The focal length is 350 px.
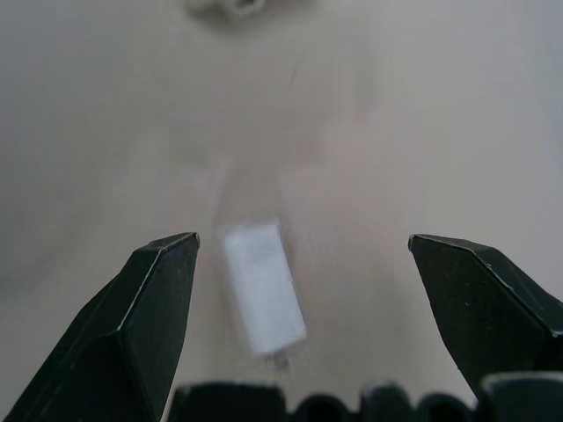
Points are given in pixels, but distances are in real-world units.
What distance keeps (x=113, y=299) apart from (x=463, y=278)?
0.073 meters

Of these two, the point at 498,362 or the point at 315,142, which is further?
the point at 315,142

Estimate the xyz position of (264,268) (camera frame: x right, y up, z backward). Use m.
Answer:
(-0.006, -0.025, -0.151)

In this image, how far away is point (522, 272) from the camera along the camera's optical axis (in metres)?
0.069

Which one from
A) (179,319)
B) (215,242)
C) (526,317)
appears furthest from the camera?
(215,242)

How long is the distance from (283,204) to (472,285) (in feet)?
0.319

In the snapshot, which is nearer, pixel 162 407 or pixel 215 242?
pixel 162 407

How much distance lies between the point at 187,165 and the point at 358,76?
10.2 cm

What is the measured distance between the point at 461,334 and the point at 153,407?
0.067 m

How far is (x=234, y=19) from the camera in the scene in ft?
0.519

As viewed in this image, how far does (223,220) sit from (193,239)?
4.9cm

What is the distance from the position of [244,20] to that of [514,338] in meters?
0.159

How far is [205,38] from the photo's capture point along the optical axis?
153mm

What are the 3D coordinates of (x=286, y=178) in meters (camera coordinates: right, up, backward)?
(0.004, 0.015, -0.163)

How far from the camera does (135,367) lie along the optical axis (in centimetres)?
6.1

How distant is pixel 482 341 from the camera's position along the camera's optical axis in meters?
0.071

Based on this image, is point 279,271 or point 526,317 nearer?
point 526,317

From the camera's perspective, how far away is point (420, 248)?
0.325 ft

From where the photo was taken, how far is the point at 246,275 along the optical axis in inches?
5.81

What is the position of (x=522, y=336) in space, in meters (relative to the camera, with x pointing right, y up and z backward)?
(0.044, -0.022, -0.061)

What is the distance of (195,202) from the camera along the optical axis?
0.484 ft

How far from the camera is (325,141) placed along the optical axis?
173 millimetres

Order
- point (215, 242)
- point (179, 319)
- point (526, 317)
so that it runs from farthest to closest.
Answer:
point (215, 242)
point (179, 319)
point (526, 317)
